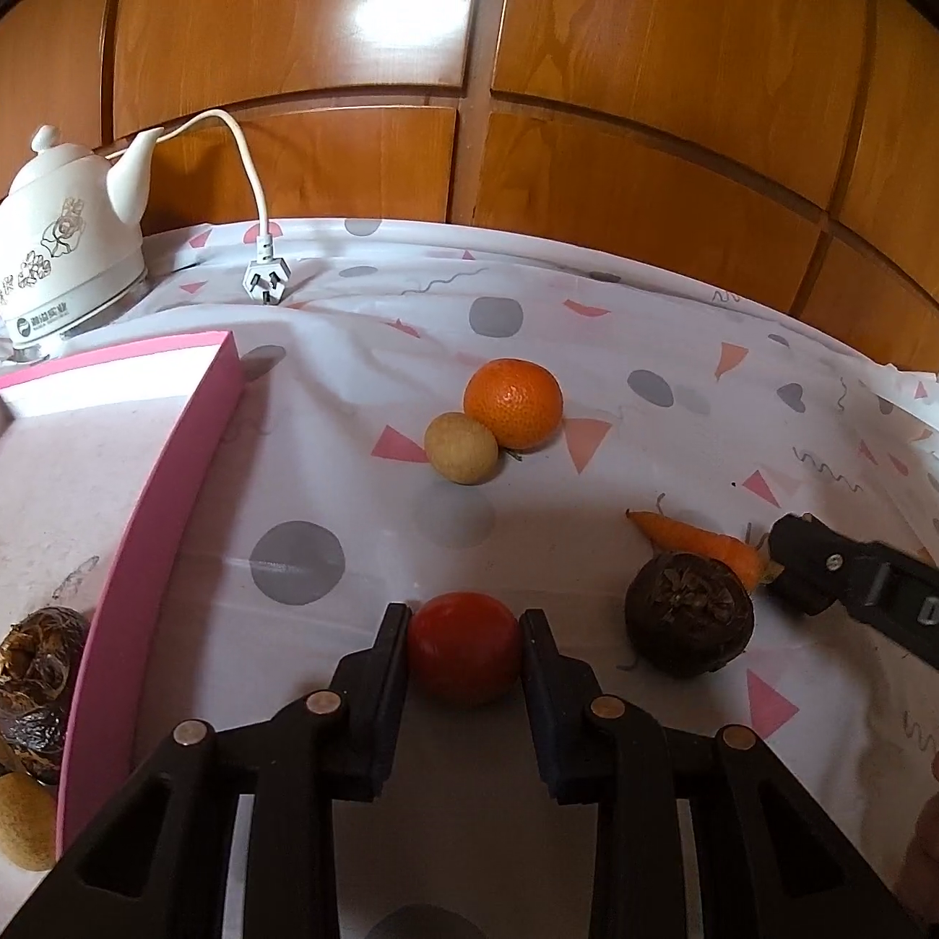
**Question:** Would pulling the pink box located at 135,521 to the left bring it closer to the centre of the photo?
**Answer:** No.

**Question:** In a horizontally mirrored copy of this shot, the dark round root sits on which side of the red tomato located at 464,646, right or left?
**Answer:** Left.

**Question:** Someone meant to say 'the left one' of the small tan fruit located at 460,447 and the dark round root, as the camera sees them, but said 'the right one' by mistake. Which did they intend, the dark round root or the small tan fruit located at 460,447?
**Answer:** The small tan fruit.

